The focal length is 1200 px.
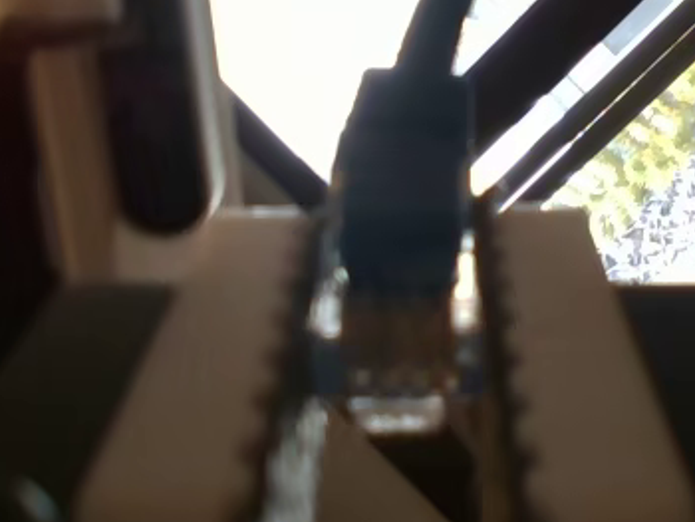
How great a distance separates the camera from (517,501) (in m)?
0.079

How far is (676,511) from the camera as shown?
2.98 inches

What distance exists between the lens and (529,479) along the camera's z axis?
0.079 metres

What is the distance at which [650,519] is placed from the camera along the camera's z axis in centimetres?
7.8

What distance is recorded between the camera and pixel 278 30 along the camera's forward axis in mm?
3078

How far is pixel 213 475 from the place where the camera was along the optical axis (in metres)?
0.080

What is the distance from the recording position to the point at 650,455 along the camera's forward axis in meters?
0.081
